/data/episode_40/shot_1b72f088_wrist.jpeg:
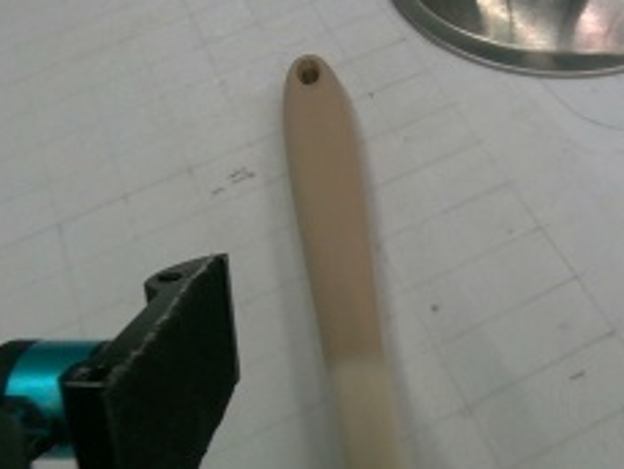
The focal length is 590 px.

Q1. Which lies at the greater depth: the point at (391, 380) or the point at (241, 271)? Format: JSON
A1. {"answer": "point at (241, 271)"}

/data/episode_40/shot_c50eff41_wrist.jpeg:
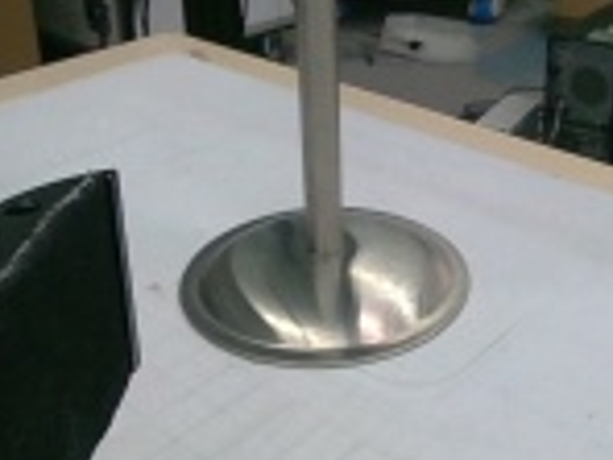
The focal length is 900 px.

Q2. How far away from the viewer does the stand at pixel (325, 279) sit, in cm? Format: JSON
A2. {"answer_cm": 45.2}

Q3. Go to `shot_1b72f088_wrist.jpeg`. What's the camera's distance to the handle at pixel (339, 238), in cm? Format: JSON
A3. {"answer_cm": 18.3}

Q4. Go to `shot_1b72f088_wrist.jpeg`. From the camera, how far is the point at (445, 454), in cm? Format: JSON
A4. {"answer_cm": 14.7}

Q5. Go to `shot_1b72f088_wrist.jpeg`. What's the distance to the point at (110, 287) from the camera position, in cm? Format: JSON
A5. {"answer_cm": 19.7}

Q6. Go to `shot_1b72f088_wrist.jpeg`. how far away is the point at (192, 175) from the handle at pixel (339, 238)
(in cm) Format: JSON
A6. {"answer_cm": 6.2}

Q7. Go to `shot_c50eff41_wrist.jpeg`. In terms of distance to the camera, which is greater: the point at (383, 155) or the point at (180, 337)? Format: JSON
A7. {"answer": "point at (383, 155)"}

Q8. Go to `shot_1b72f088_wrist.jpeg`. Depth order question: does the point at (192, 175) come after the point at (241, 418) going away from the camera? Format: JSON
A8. {"answer": true}

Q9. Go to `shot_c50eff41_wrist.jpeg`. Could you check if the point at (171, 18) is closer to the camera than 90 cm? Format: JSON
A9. {"answer": false}

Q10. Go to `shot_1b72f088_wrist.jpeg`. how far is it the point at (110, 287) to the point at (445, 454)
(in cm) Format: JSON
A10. {"answer_cm": 11.6}

